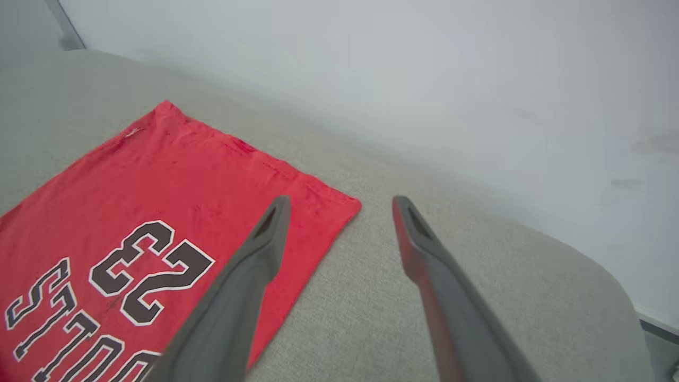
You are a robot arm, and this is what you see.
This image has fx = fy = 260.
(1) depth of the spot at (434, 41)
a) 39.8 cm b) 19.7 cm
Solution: a
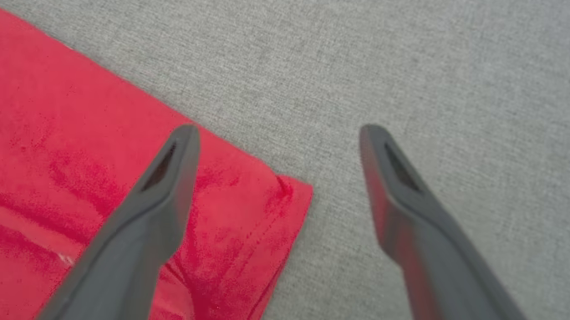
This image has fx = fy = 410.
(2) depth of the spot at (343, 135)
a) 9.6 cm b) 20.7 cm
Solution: b
